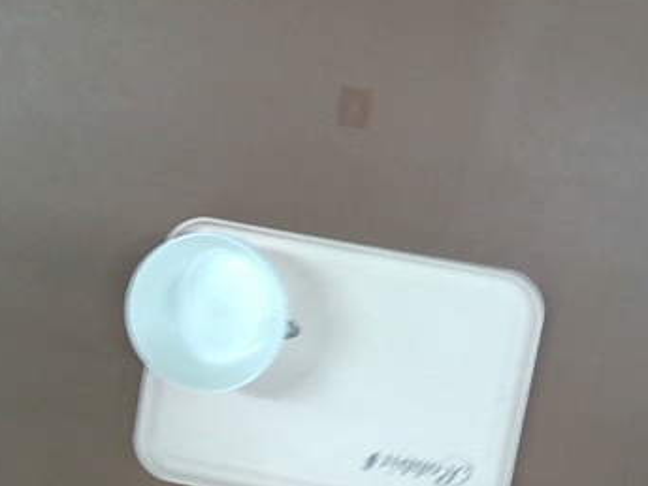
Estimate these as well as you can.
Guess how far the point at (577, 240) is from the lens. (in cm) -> 56.7
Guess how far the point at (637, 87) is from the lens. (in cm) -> 55.7
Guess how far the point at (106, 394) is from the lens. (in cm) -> 61.1
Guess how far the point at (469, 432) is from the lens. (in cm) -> 58.1
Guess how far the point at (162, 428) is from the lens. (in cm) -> 60.6
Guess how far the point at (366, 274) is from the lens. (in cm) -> 58.3
